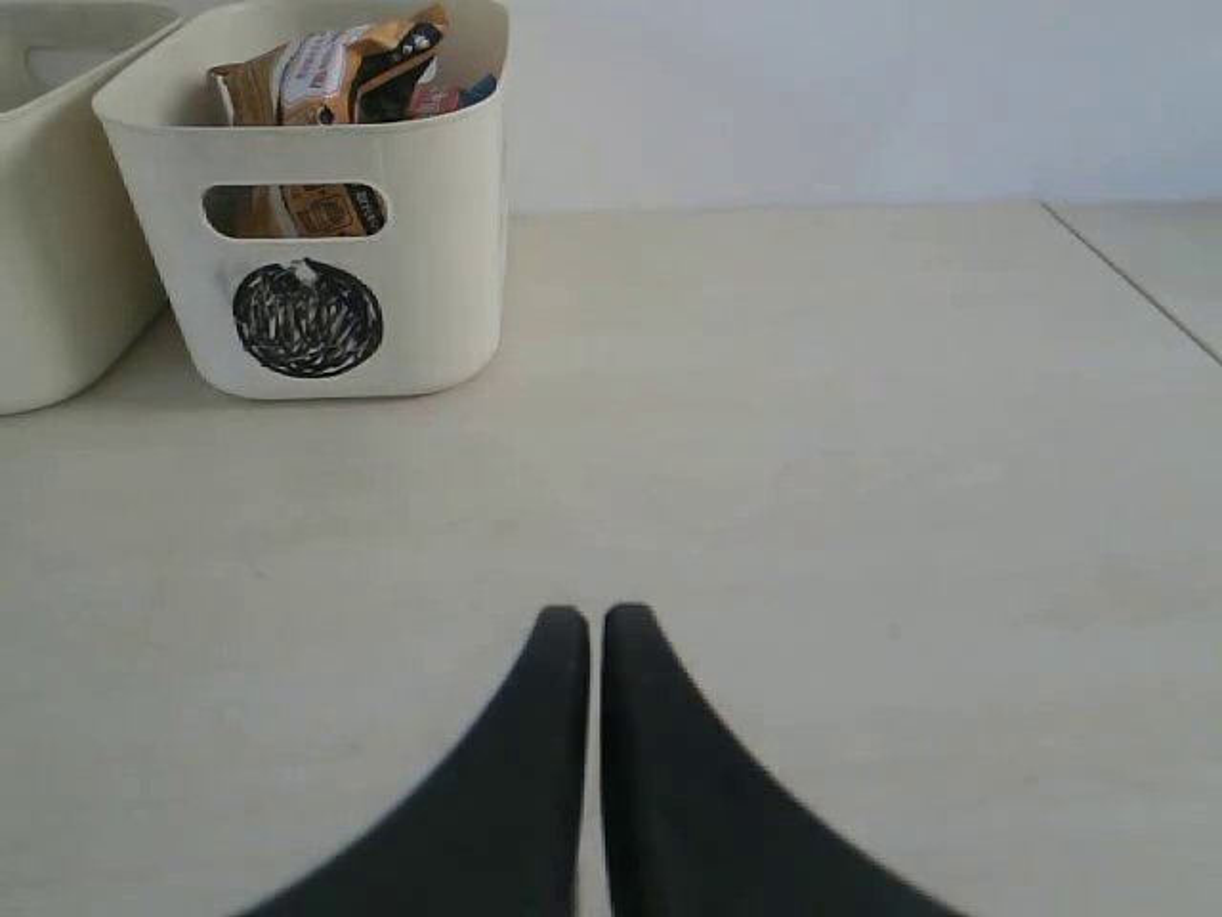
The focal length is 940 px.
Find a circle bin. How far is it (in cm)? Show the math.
Location: (405, 297)
Opposite edges: (134, 199), (505, 199)
Size in pixels = 505 - 134 = 371 px
True size ≈ 16.2 cm
Distance from the camera = focal length * true size / size in pixels = 940 * 16.2 / 371 = 41.0 cm
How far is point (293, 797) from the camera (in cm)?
30.0
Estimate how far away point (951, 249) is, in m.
0.628
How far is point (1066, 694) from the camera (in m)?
0.332
